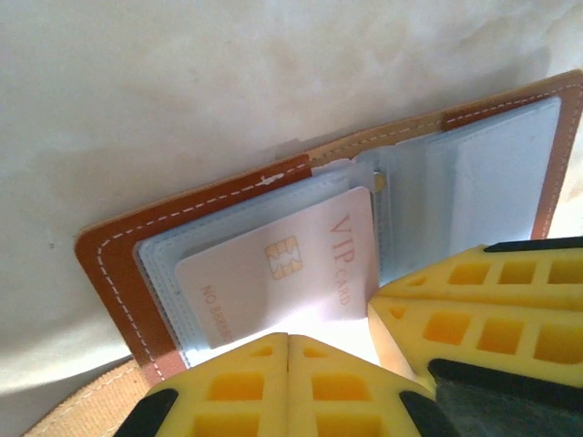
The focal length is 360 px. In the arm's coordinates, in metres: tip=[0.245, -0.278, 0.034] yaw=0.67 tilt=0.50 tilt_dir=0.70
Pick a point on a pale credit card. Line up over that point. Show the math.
Pale credit card: pixel (308, 263)
Going straight down, the gripper lands at: (271, 329)
Error right in the image ≈ 0.011 m
Error up in the image ≈ 0.018 m
Image right, in the arm's axes = (cos(yaw), sin(yaw)) = (cos(0.67), sin(0.67)) = (0.784, 0.621)
Image up, in the arm's axes = (-sin(yaw), cos(yaw)) = (-0.621, 0.784)
Move = error right × image right + error up × image up = 0.011 × (0.784, 0.621) + 0.018 × (-0.621, 0.784) = (-0.003, 0.021) m
New position = tip + move = (0.245, -0.278) + (-0.003, 0.021) = (0.242, -0.257) m
Distance to move = √((-0.003)² + 0.021²) = 0.021 m
Already lined up (within 0.02 m)? 0.021 ≥ 0.02, so no
